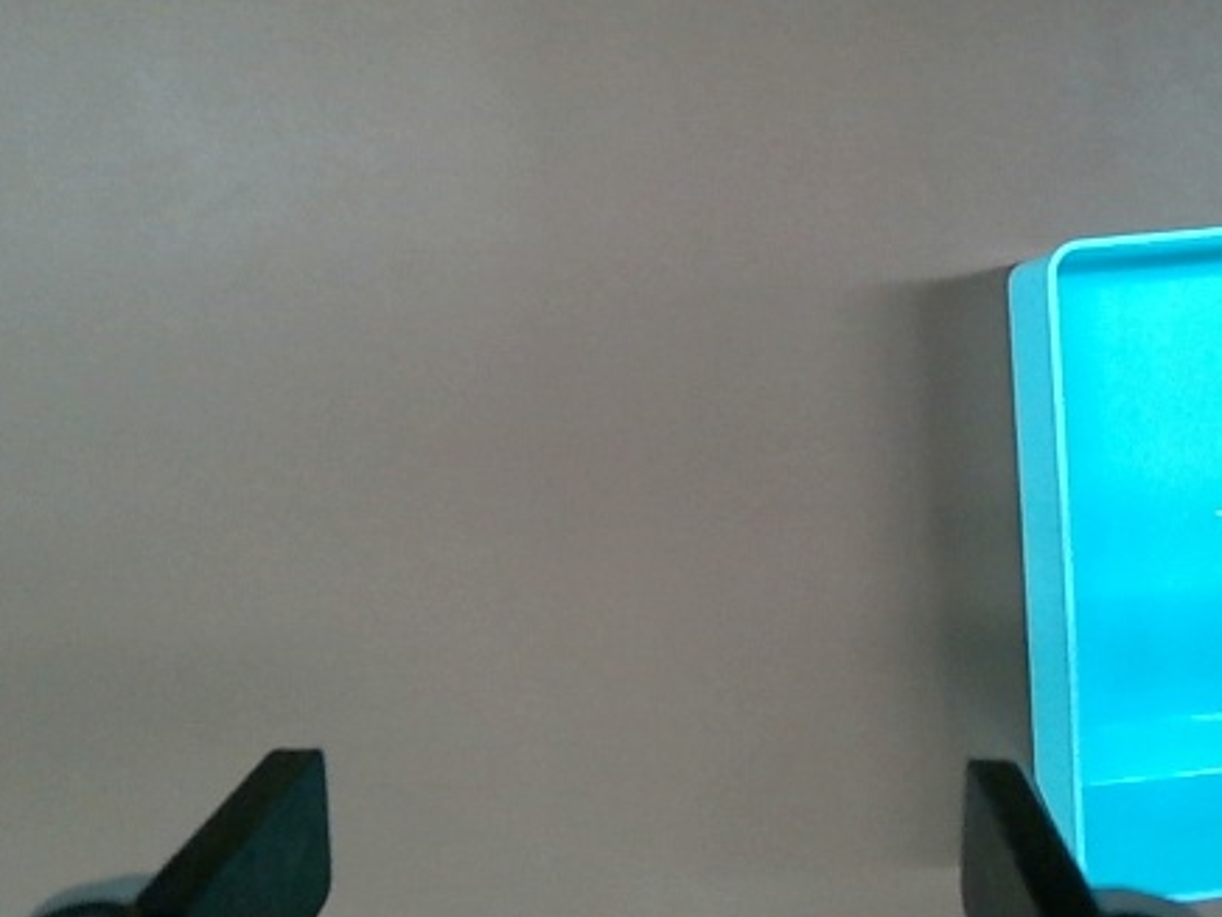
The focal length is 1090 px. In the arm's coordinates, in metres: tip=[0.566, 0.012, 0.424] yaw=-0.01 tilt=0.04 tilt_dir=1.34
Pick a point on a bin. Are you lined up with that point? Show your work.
Bin: at (1035, 517)
Spot straight below the gripper: (693, 434)
Gap right in the image ≈ 0.176 m
Gap up in the image ≈ -0.041 m
Image right, in the arm's axes = (cos(yaw), sin(yaw)) = (cos(-0.01), sin(-0.01)) = (1.000, -0.010)
Image up, in the arm's axes = (-sin(yaw), cos(yaw)) = (0.010, 1.000)
Move = gap right × image right + gap up × image up = 0.176 × (1.000, -0.010) + (-0.041) × (0.010, 1.000) = (0.176, -0.043) m
Target = tip + move = (0.566, 0.012) + (0.176, -0.043) = (0.742, -0.031) m
Distance to move = √(0.176² + (-0.043)²) = 0.181 m
Lined up (within 0.02 m)? 0.181 ≥ 0.02, so no
